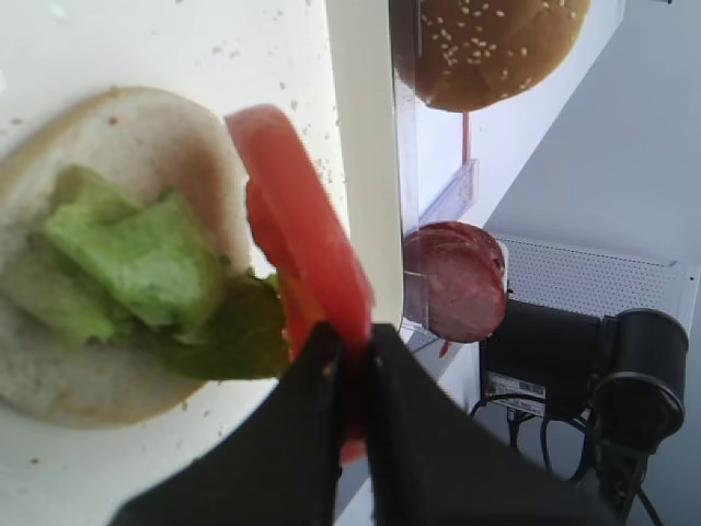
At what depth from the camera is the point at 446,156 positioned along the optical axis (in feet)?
1.254

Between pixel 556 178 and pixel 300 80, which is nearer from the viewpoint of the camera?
pixel 300 80

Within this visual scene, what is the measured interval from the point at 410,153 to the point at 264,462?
19.7cm

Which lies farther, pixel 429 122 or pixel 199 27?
pixel 429 122

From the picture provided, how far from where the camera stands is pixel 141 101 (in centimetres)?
13.0

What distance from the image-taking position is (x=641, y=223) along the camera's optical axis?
5.241 feet

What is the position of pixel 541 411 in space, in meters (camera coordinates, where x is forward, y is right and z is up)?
(0.465, 0.163, -0.150)

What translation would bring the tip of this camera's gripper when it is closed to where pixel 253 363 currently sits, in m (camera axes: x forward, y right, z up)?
(0.022, -0.027, -0.006)

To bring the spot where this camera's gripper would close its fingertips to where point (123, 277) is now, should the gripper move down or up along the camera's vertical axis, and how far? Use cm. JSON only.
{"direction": "up", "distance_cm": 2.0}

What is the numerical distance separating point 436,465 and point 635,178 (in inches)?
67.61

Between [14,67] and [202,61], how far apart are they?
0.185 ft

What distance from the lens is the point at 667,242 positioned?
157.7 cm

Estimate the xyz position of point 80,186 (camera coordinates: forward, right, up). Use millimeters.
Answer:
(109, -55, 10)

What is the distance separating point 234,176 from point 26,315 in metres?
0.068

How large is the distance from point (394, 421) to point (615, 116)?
5.526 ft

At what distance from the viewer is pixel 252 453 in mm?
69

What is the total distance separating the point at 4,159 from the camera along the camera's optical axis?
11.5 cm

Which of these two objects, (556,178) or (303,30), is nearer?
(303,30)

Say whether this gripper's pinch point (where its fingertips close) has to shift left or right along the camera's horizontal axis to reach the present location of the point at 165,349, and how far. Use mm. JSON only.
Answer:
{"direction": "left", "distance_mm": 47}

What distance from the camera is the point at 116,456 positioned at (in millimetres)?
157

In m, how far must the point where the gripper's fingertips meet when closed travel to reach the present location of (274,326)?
0.032

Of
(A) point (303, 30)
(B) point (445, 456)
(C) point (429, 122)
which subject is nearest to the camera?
(B) point (445, 456)

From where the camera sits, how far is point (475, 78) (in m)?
0.230

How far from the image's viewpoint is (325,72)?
22.2 centimetres

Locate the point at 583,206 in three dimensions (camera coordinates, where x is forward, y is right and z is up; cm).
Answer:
(167.6, 71.8, 9.4)

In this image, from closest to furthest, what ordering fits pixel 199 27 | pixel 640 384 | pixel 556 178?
pixel 199 27 → pixel 640 384 → pixel 556 178

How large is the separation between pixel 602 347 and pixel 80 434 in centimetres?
39.5
